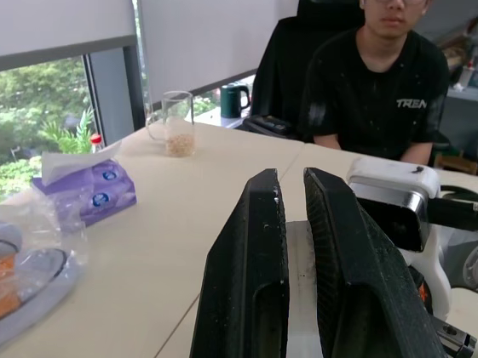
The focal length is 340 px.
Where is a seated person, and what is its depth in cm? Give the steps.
Location: (387, 86)
Endpoints: (330, 39), (446, 60)
Size in pixels = sqrt((446 - 330)^2 + (60 - 39)^2) = 118 px
Physical size: about 33.3 cm
Distance from the camera = focal length * physical size / size in pixels = 340 * 33.3 / 118 = 95.9 cm
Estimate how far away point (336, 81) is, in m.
0.967
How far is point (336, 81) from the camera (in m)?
0.966
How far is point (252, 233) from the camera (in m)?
0.067
